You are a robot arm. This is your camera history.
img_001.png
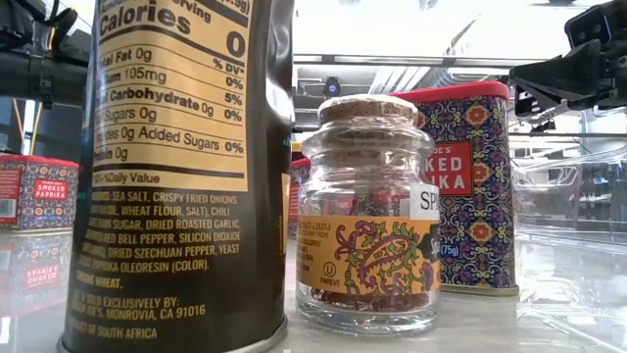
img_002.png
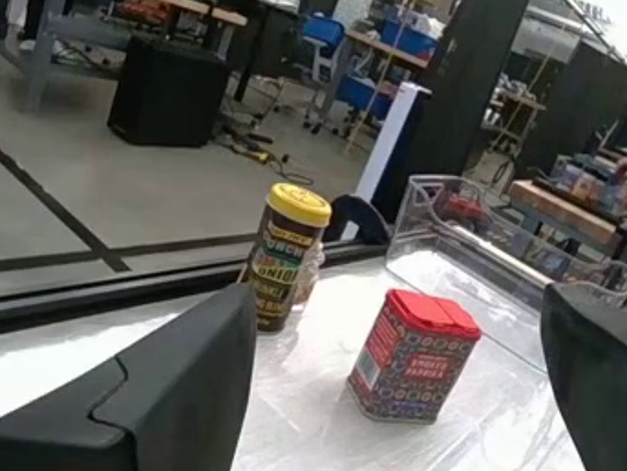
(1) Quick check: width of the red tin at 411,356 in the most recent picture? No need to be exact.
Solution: 70 mm
